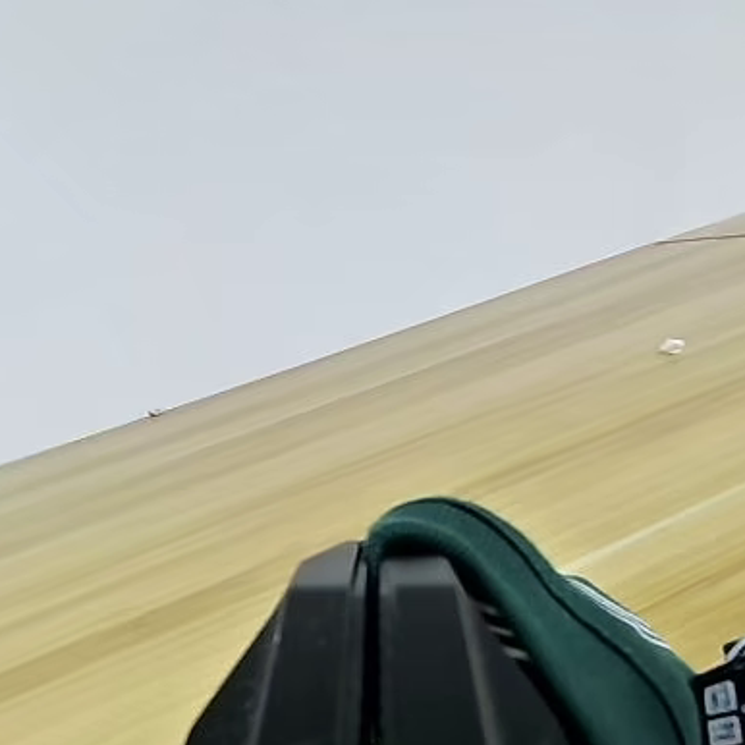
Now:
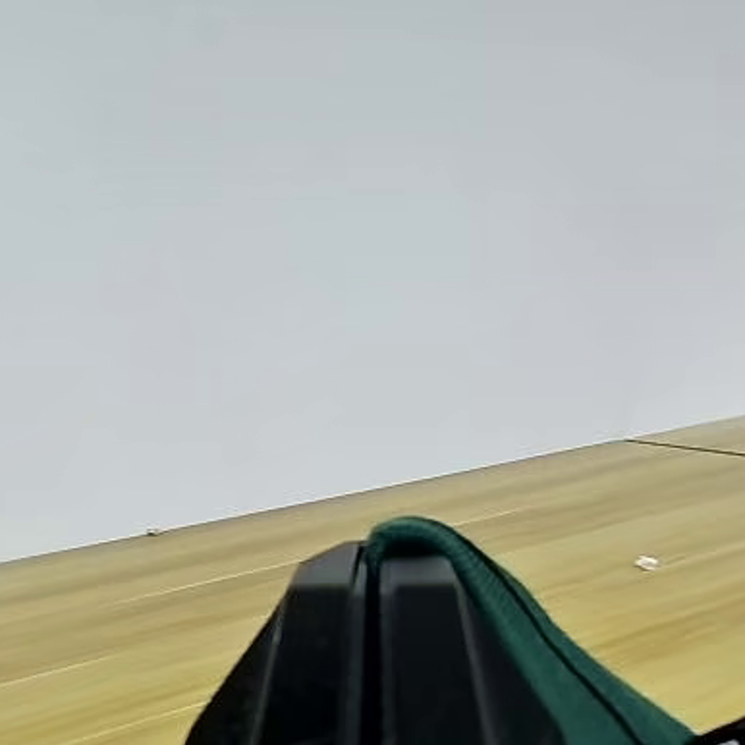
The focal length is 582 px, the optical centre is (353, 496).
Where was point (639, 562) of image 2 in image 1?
[665, 347]
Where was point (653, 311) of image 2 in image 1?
[676, 75]
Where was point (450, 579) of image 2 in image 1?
on the gripper
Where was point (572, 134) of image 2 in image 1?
out of view
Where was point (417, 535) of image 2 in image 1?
on the gripper
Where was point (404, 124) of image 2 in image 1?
out of view
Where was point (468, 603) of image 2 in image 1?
on the gripper
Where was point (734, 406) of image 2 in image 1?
out of view
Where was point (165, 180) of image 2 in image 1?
out of view
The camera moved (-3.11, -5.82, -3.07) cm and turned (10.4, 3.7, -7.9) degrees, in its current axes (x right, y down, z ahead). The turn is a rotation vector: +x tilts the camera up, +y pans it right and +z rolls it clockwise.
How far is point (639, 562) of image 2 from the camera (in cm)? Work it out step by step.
In image 1: (665, 347)
Lens distortion: small
Without the rotation = (665, 347) rotated by (-10.4, -3.7, 7.9) degrees = (621, 497)
Parallax in y = 497 - 562 = -65 px
Pixels from centre = 497 - 496 = 1 px
Depth = (focal length · move down - pixels from centre · move ahead) / parallax = (582 · (-5.82) - 1 · (-3.07)) / (-65) = (-3387.24 - (-3.07)) / (-65) = -3384.17 / (-65) = 52.1 cm
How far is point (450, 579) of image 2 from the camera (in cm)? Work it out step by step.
In image 1: it moves with the camera, so can't triangulate
Estimated depth ≈ 7.8 cm
